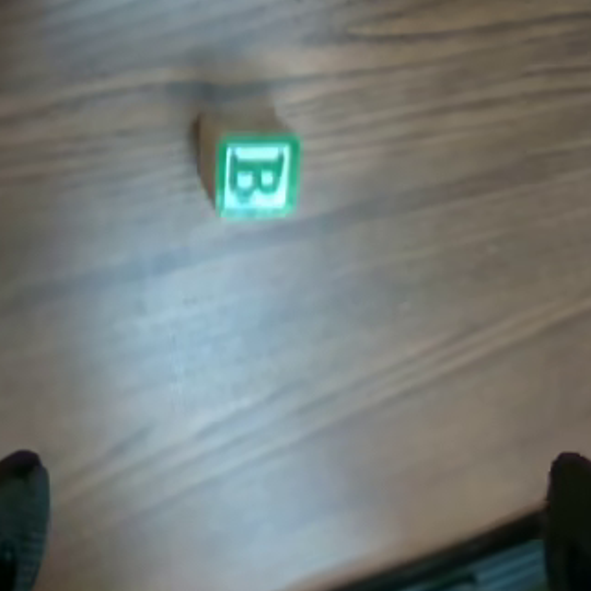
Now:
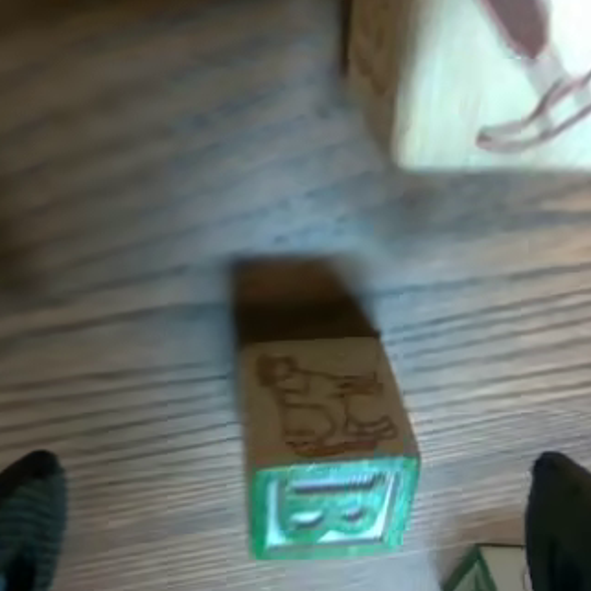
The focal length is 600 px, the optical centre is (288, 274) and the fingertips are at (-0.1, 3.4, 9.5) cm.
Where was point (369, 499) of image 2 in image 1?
[276, 173]
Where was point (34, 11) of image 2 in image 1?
out of view
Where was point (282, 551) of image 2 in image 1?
[233, 213]
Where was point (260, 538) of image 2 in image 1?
[222, 201]
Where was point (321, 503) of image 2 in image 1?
[253, 175]
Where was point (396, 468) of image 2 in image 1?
[288, 149]
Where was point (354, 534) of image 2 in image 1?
[270, 201]
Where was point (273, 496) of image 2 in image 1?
[229, 166]
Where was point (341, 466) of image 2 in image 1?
[262, 145]
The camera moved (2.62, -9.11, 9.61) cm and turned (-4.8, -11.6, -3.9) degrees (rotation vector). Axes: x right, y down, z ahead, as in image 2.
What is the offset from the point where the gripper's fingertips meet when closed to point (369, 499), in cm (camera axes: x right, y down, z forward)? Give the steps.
Match in image 1: (276, 173)
Lens distortion: small
Corrected for the turn = (276, 173) rotated by (4.8, 11.6, 3.9) degrees = (409, 122)
Parallax in y = 122 - 499 = -377 px
Pixels from centre = 122 - 274 = -152 px
Depth = (focal length * move down - pixels from centre * move ahead) / parallax = (600 * (-9.11) - (-152) * 9.61) / (-377) = (-5466 - (-1460.72)) / (-377) = -4005.28 / (-377) = 10.6 cm
Right of the camera = (x - centre x) * depth / focal length = (369 - 288) * 10.6 / 600 = 1.4 cm
Down from the camera = (y - centre y) * depth / focal length = (499 - 274) * 10.6 / 600 = 4.0 cm
Offset = (right, down, depth) - fingertips = (1.4, 4.0, 10.6) - (-0.1, 3.4, 9.5) = (1.5, 0.6, 1.1) cm
Is that point where the fingertips would close? maybe
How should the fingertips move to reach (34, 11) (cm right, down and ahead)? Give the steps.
Match in image 1: out of view, so can't triangulate
Depth ~ 8.2 cm
Right of the camera = (x - centre x) * depth / focal length = (34 - 288) * 8.2 / 600 = -3.5 cm
Down from the camera = (y - centre y) * depth / focal length = (11 - 274) * 8.2 / 600 = -3.6 cm
Offset = (right, down, depth) - fingertips = (-3.5, -3.6, 8.2) - (-0.1, 3.4, 9.5) = (-3.4, -7.0, -1.3) cm
Is that point where the fingertips would close? no
